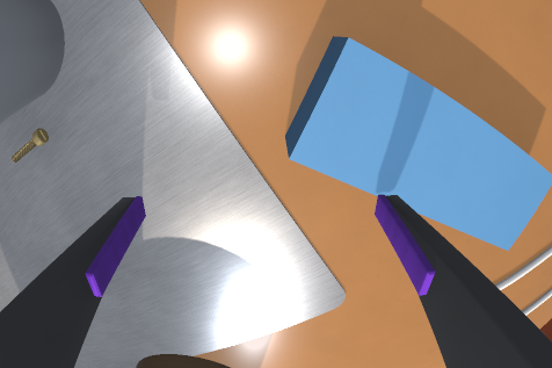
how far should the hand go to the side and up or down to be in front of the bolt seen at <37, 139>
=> left 99 millimeters; up 15 millimeters
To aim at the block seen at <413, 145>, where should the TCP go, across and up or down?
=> right 52 millimeters; up 21 millimeters
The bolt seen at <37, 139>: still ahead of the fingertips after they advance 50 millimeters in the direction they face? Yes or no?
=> no
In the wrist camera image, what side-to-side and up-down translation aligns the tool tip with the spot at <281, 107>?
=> right 8 millimeters; up 27 millimeters
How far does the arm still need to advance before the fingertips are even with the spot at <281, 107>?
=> 28 millimeters
